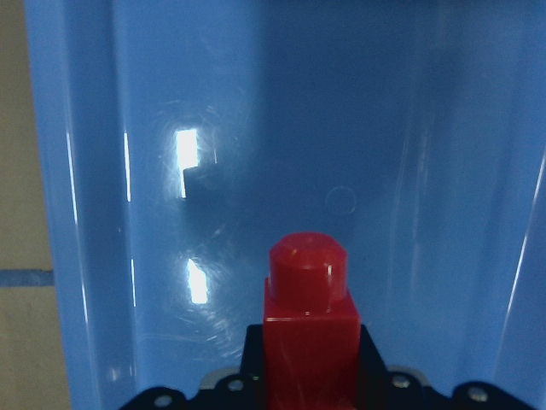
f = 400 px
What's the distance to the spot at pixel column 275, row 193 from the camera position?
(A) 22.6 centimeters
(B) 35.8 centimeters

(A)

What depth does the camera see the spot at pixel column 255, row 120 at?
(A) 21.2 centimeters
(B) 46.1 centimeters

(A)

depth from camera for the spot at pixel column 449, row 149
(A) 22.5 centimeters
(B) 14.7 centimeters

(A)

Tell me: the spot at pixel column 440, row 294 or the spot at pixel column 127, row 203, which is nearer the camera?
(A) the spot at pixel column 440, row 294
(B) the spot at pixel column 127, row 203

(B)

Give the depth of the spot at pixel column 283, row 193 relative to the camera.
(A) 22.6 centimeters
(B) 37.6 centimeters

(A)

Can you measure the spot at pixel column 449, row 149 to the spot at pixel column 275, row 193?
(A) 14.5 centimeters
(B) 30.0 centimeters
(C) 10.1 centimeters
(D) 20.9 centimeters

(C)

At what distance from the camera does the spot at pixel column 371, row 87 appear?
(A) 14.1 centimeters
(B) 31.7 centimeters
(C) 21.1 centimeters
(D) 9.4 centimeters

(C)

